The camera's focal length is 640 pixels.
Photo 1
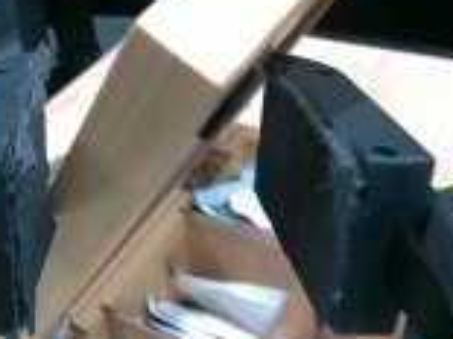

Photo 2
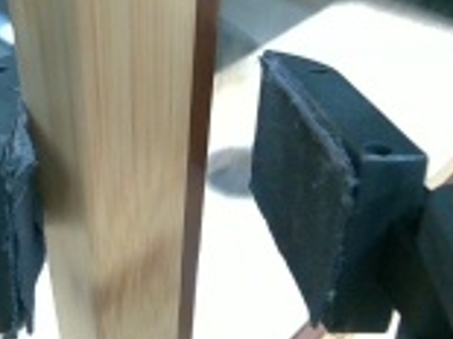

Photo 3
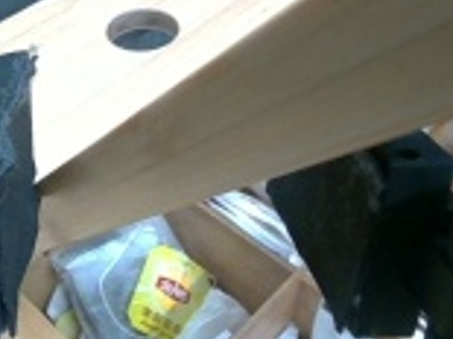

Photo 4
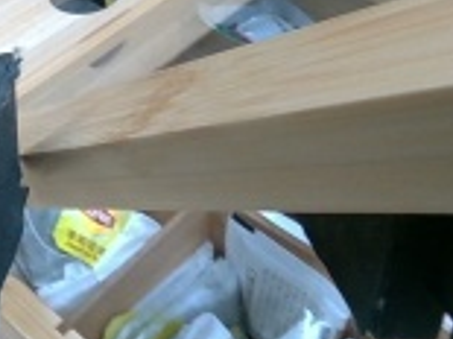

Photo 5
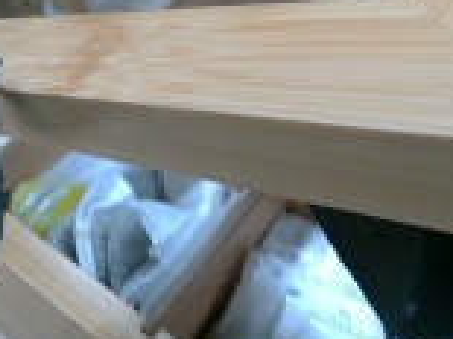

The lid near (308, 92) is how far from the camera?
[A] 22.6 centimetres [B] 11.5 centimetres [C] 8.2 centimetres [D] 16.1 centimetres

C

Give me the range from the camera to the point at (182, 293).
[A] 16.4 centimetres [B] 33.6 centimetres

A

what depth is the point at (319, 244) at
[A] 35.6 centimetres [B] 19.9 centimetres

B

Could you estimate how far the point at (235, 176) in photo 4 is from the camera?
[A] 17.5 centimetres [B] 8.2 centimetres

B

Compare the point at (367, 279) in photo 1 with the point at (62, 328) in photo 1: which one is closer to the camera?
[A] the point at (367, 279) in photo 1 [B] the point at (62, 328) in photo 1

A

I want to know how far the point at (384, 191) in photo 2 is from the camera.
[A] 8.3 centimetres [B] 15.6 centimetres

A

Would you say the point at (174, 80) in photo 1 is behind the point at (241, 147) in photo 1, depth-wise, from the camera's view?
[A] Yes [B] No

B

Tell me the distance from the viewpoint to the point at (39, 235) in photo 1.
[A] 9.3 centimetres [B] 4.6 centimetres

A

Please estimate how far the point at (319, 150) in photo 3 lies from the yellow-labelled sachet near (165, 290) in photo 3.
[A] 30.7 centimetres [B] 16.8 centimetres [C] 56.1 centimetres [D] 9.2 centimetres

B

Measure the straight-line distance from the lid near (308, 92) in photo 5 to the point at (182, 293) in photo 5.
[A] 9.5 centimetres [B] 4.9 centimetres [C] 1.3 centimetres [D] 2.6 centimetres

A

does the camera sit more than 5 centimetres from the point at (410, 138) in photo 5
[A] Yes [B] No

A

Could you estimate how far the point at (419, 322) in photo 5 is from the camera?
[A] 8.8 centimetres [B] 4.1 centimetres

A

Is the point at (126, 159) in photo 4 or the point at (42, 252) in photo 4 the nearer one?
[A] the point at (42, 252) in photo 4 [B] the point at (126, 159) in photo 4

B

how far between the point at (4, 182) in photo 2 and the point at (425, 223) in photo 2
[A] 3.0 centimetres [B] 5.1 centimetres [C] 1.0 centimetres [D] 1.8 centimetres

B

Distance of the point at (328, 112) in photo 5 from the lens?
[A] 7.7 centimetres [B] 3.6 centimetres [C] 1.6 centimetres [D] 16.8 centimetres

A

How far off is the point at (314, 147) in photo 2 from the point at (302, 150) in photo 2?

0.4 centimetres

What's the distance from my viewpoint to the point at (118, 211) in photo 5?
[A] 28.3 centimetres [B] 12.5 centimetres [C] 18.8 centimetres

C

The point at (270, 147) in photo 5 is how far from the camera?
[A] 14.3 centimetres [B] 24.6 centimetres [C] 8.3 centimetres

C

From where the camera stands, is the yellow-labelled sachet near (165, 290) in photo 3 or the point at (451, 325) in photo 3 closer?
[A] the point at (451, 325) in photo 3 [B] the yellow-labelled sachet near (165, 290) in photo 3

A

